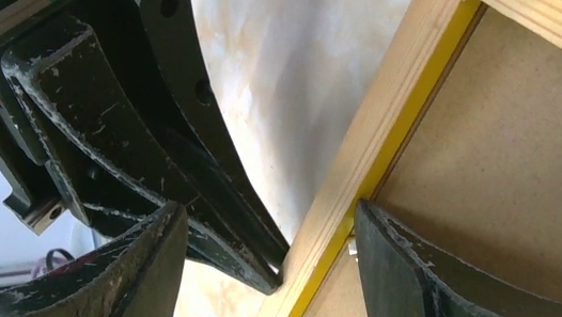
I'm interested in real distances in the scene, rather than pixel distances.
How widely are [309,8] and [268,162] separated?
0.075 metres

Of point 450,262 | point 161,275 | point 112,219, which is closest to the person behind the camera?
point 450,262

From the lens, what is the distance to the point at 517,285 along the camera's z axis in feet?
0.362

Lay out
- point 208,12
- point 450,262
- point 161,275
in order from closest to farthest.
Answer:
point 450,262
point 161,275
point 208,12

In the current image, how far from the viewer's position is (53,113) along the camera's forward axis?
0.117 meters

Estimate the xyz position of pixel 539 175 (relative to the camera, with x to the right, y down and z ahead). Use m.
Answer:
(0.060, 0.004, 0.107)

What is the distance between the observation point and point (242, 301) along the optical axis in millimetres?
254

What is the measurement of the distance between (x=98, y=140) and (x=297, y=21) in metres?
0.107

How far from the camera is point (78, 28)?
11.6cm

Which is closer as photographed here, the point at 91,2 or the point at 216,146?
the point at 91,2

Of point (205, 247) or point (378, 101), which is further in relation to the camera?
point (205, 247)

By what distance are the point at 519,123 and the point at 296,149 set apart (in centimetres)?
10.7

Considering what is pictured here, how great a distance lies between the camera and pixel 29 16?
0.114 meters

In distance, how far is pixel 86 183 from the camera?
6.14 inches

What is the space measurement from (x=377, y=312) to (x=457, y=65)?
6.9 centimetres

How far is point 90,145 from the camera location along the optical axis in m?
0.128

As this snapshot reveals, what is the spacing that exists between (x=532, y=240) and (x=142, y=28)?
115mm

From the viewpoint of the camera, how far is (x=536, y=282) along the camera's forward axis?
107 millimetres

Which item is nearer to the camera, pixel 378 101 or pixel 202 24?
pixel 378 101

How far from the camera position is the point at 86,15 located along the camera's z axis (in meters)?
0.126

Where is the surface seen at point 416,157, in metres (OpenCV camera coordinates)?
(0.040, 0.000, 0.136)

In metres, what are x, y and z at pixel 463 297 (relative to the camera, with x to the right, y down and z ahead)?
(0.030, 0.023, 0.076)

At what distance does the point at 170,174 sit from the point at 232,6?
0.138 meters
